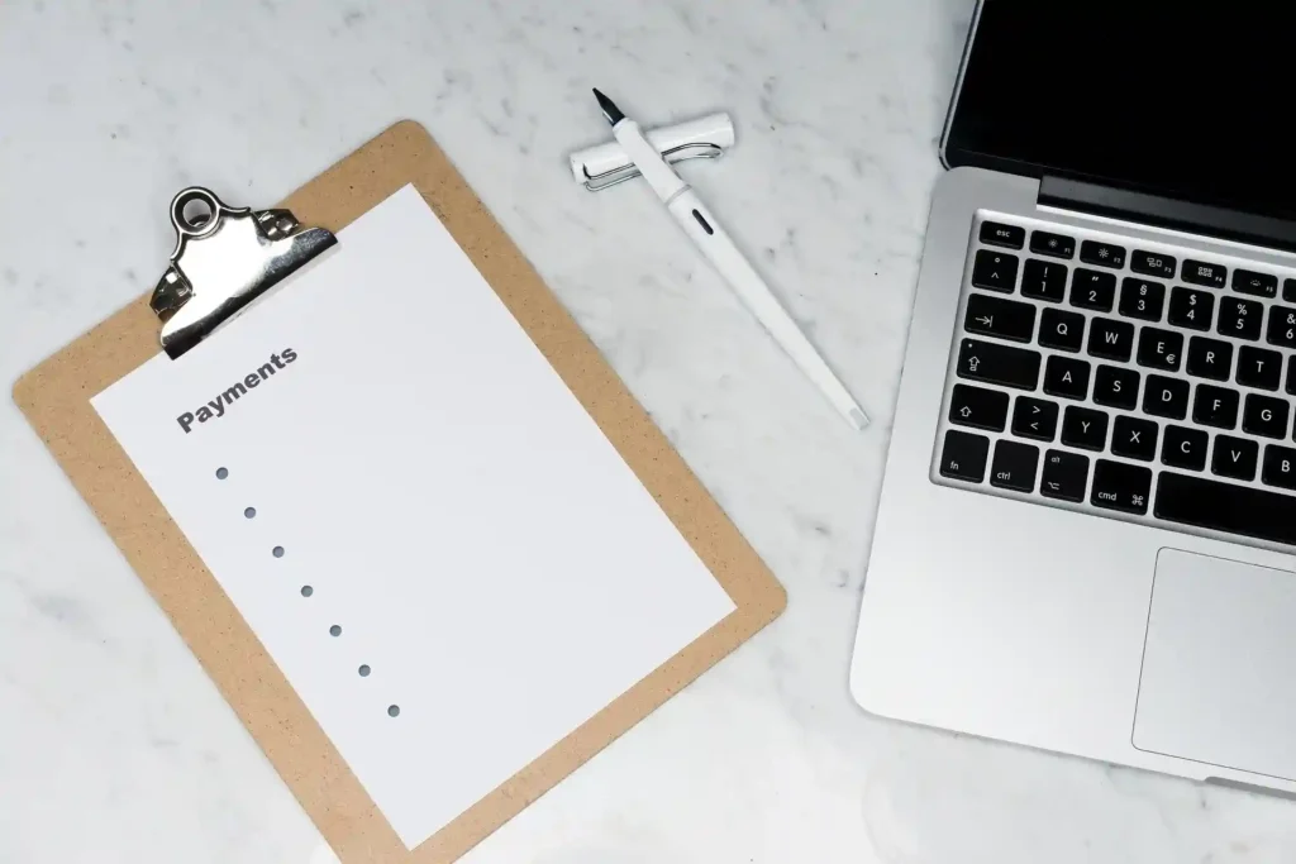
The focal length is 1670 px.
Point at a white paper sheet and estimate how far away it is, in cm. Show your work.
Pixel: (414, 519)
Endpoints: (253, 311), (575, 725)
Span in pixels = √((575 − 253)² + (725 − 311)²) = 524 px
Real span ≈ 19.5 cm
Depth = focal length × real span ÷ span in pixels = 1670 × 19.5 ÷ 524 = 62.1 cm
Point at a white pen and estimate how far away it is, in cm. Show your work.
Pixel: (729, 261)
Endpoints: (594, 92), (863, 426)
Span in pixels = √((863 − 594)² + (426 − 92)²) = 429 px
Real span ≈ 16.4 cm
Depth = focal length × real span ÷ span in pixels = 1670 × 16.4 ÷ 429 = 63.8 cm
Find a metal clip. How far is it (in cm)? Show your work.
Pixel: (224, 263)
Endpoints: (157, 315), (291, 214)
Span in pixels = √((291 − 157)² + (315 − 214)²) = 168 px
Real span ≈ 6.4 cm
Depth = focal length × real span ÷ span in pixels = 1670 × 6.4 ÷ 168 = 63.6 cm
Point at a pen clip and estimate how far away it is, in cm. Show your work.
Pixel: (665, 154)
Endpoints: (585, 184), (719, 146)
Span in pixels = √((719 − 585)² + (184 − 146)²) = 139 px
Real span ≈ 5.5 cm
Depth = focal length × real span ÷ span in pixels = 1670 × 5.5 ÷ 139 = 66.1 cm
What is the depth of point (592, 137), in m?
0.66
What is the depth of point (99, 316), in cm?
64.4
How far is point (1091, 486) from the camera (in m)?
0.61
